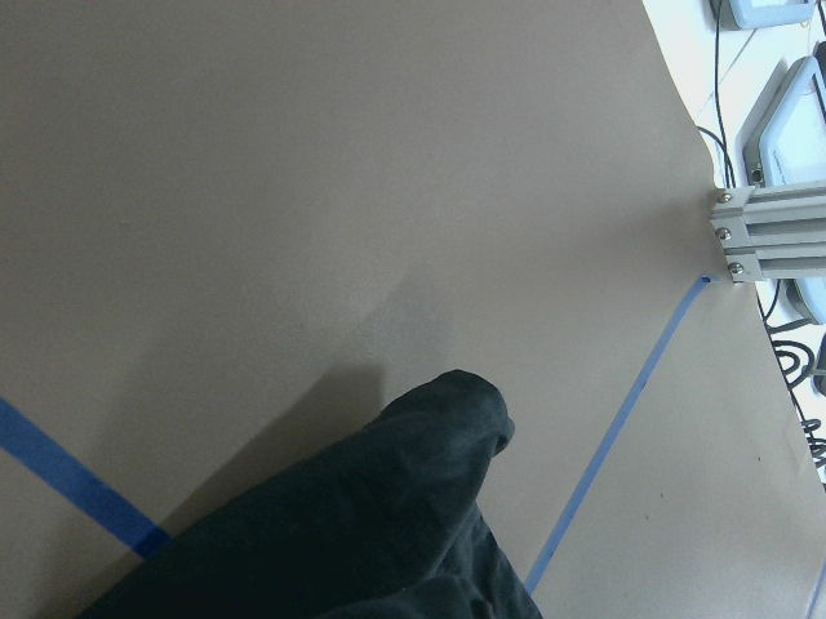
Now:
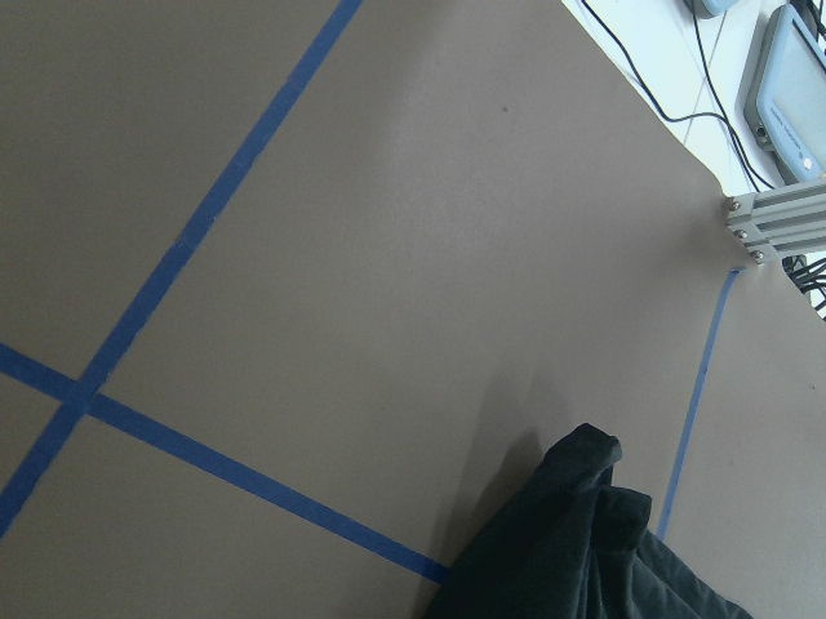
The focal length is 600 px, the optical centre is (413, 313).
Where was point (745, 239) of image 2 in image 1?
[727, 242]
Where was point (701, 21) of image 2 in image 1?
[724, 32]
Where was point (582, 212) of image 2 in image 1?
[537, 106]
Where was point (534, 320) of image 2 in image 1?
[428, 211]
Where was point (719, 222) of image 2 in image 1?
[702, 211]
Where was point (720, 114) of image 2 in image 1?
[720, 138]
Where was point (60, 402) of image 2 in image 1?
out of view
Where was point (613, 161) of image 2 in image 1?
[594, 68]
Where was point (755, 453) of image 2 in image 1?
[678, 513]
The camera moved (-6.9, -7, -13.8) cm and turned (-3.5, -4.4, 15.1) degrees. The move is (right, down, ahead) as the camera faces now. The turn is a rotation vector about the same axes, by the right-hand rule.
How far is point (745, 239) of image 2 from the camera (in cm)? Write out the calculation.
In image 1: (727, 242)
Lens distortion: small
With the camera's turn undone = (727, 242) rotated by (3.5, 4.4, -15.1) degrees = (756, 110)
Parallax in y = 110 − 239 = -129 px
Pixels from centre = 110 − 313 = -203 px
Depth = (focal length × move down − pixels from centre × move ahead) ÷ parallax = (600 × (-7) − (-203) × (-13.8)) ÷ (-129) = (-4200 − 2801.4) ÷ (-129) = -7001.4 ÷ (-129) = 54.3 cm
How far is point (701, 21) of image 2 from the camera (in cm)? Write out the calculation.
In image 1: (724, 32)
Lens distortion: small
With the camera's turn undone = (724, 32) rotated by (3.5, 4.4, -15.1) degrees = (700, -111)
Parallax in y = -111 − 21 = -132 px
Pixels from centre = -111 − 313 = -424 px
Depth = (focal length × move down − pixels from centre × move ahead) ÷ parallax = (600 × (-7) − (-424) × (-13.8)) ÷ (-132) = (-4200 − 5851.2) ÷ (-132) = -10051.2 ÷ (-132) = 76.1 cm
